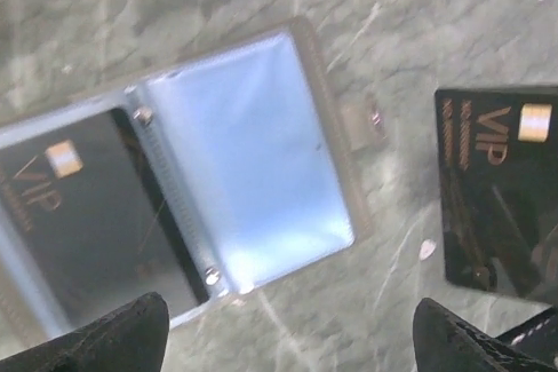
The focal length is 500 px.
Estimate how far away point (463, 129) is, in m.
0.17
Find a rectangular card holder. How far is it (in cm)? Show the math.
Position in the image: (217, 129)
Edges: (123, 80), (206, 308)
Size in pixels = √((206 − 123)² + (308 − 80)²) = 243 px
Actual size ≈ 9.7 cm
Distance from the camera = focal length × actual size ÷ size in pixels = 500 × 9.7 ÷ 243 = 20.0 cm
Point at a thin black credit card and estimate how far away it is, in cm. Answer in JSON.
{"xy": [533, 141], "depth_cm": 15.9}
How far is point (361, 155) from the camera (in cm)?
23.5
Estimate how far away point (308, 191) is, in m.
0.22
